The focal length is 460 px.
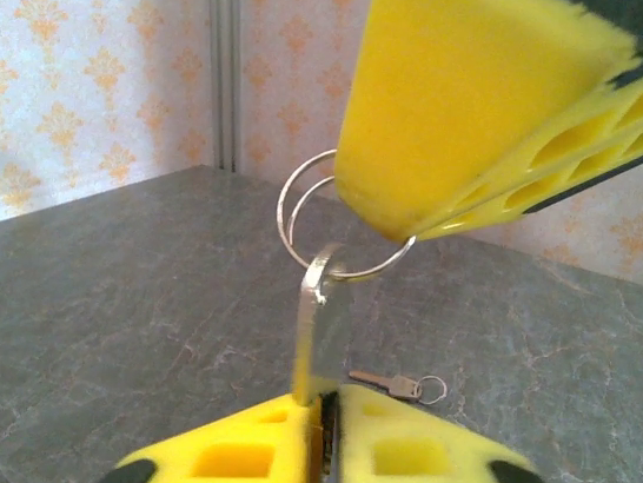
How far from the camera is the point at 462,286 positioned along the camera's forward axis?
47.2 centimetres

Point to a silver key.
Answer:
(324, 310)

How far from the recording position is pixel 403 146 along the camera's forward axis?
65 millimetres

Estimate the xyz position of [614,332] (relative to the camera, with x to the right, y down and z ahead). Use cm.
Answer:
(26.3, 8.2, 41.4)

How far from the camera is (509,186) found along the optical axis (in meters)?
0.070

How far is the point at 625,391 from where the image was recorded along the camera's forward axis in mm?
344

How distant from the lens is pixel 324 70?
2.218ft

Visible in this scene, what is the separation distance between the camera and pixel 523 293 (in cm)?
46.5

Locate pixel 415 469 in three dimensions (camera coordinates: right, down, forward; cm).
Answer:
(1.5, 3.6, 7.3)

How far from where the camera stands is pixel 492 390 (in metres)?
0.336

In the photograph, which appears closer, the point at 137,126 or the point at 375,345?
the point at 375,345

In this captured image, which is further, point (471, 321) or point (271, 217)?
point (271, 217)

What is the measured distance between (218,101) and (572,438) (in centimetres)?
68.3

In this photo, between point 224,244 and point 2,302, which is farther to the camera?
point 224,244

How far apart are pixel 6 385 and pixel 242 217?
33.3 centimetres

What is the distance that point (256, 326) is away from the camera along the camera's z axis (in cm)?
38.6

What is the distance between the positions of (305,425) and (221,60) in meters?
0.754

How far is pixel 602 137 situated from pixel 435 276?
430mm

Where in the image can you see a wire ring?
[325, 222]
